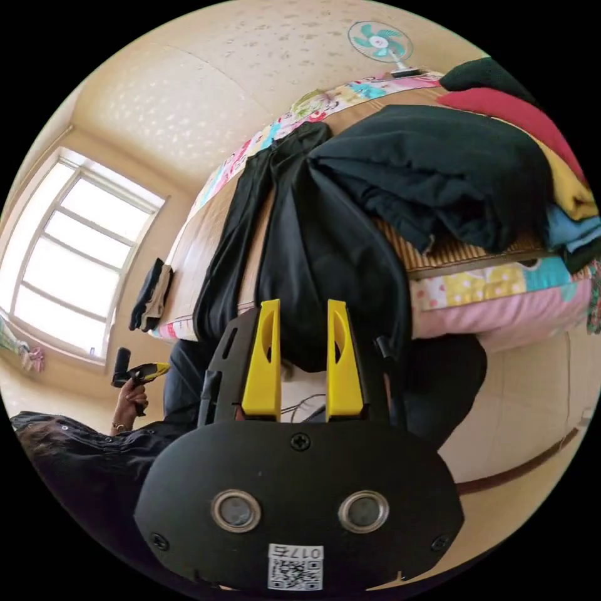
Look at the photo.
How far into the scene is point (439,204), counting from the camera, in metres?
Approximately 0.128 m.
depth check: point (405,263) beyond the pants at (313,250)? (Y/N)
N
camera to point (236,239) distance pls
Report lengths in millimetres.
Maybe 449 mm.
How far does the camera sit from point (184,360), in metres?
About 0.482 m from the camera.
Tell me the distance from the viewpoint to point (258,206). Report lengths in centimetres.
About 46.7 cm.
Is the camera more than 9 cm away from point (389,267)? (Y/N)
Y
